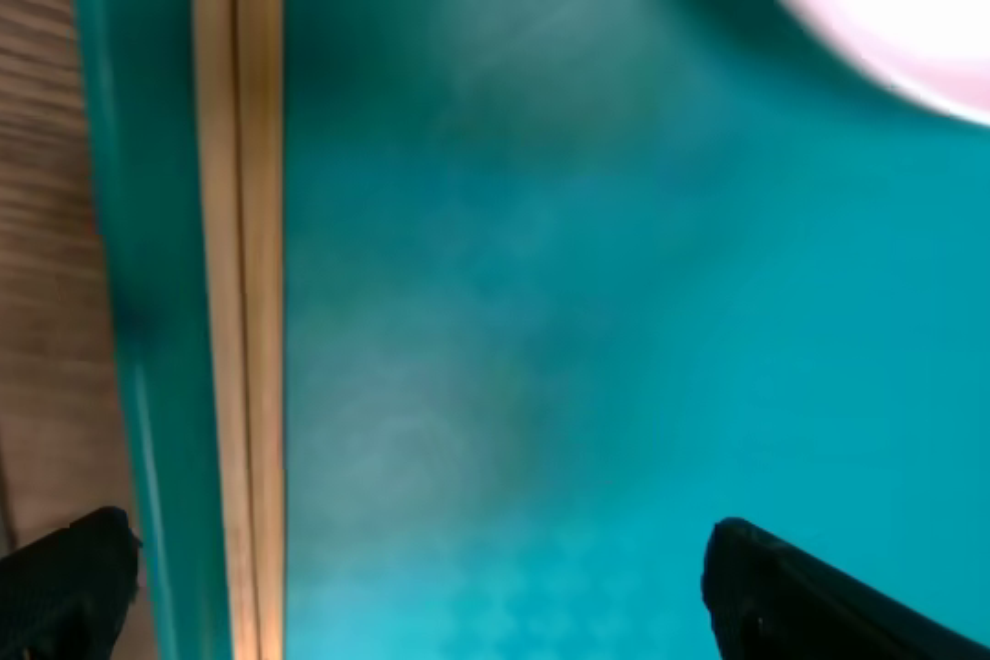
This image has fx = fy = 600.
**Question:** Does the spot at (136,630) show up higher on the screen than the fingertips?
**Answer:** No

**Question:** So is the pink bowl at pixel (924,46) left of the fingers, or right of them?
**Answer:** Right

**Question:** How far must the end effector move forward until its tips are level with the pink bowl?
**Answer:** Approx. 0.037 m

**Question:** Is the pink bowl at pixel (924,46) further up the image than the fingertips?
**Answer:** Yes

